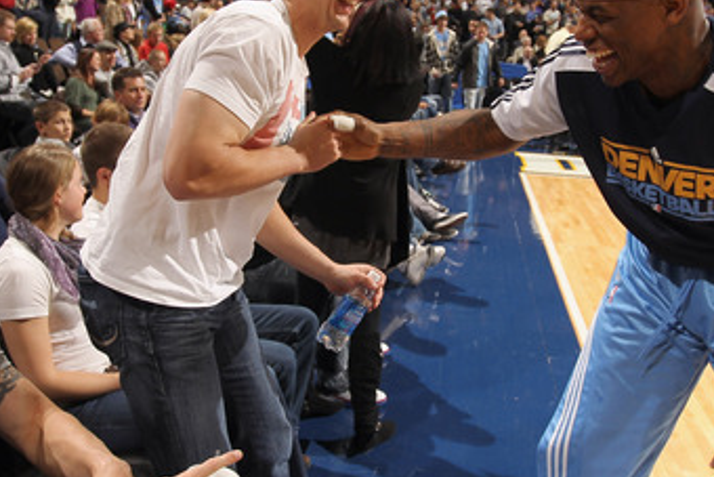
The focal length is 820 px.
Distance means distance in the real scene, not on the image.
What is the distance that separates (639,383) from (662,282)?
256 millimetres

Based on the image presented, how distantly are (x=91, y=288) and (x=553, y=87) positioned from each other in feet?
4.13

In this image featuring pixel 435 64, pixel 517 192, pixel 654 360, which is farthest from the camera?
pixel 435 64

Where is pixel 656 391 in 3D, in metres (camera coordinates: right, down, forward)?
(0.73, 0.38, 2.09)

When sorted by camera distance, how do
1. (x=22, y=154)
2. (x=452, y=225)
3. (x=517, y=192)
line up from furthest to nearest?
1. (x=517, y=192)
2. (x=452, y=225)
3. (x=22, y=154)

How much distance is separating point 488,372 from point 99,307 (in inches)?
106

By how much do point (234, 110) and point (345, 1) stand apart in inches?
18.4

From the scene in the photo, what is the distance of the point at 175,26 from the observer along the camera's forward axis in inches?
501

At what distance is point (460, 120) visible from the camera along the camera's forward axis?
2.38m

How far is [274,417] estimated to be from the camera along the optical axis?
6.86 feet

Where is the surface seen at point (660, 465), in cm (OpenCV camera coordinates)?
(125, 94, 348)

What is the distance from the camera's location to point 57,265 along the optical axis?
2401 millimetres

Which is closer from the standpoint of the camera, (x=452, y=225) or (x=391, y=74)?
(x=391, y=74)

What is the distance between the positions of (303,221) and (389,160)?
0.42 metres

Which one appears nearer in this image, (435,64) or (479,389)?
(479,389)

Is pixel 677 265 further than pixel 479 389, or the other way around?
pixel 479 389

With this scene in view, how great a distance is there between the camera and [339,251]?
324 cm

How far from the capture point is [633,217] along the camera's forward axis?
2.04 metres

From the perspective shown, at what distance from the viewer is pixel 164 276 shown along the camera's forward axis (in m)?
1.85

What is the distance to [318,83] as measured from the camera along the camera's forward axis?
3086 millimetres

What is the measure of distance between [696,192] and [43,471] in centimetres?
159

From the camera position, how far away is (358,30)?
2.92m

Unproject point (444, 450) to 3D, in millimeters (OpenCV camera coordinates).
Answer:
(358, 882, 3432)
